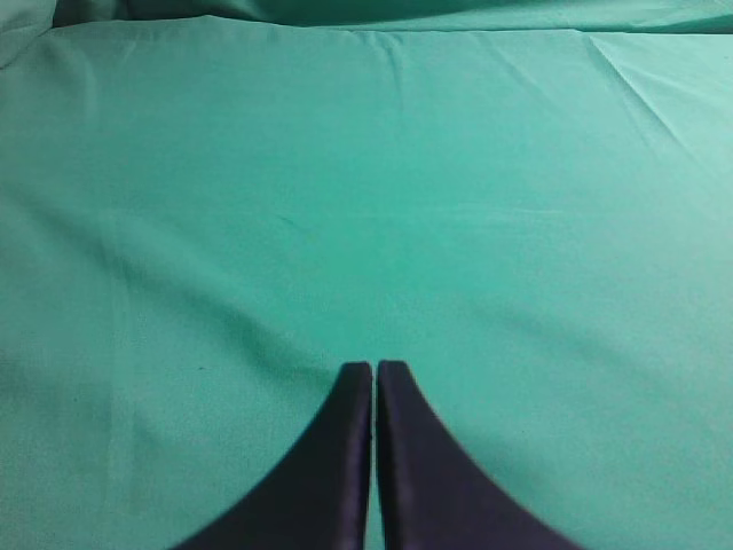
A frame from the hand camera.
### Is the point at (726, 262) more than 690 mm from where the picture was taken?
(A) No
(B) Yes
A

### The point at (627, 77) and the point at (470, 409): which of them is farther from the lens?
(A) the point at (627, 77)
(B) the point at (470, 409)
A

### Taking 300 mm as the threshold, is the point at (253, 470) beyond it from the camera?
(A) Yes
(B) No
B

